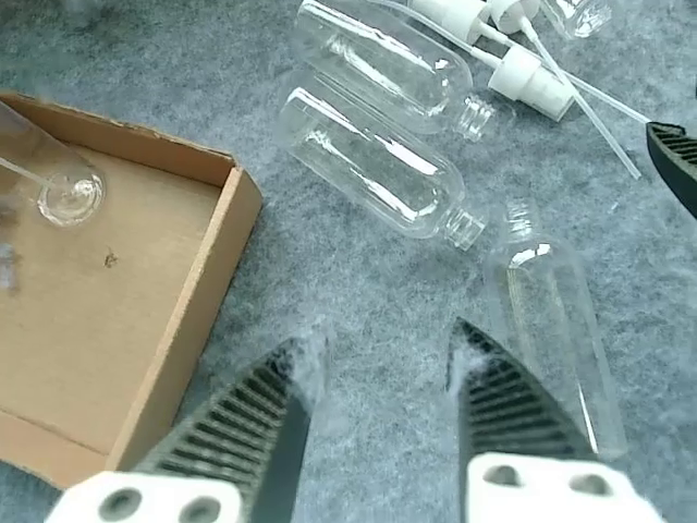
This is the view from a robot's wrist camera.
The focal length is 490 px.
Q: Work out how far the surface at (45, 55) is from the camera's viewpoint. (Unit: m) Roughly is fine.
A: 0.30m
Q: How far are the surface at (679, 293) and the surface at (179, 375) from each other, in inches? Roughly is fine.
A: 9in
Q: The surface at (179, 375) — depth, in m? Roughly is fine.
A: 0.23m
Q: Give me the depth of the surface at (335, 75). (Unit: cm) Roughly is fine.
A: 28cm
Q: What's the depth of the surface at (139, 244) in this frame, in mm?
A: 266mm
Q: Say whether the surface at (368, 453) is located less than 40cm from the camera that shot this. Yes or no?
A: yes
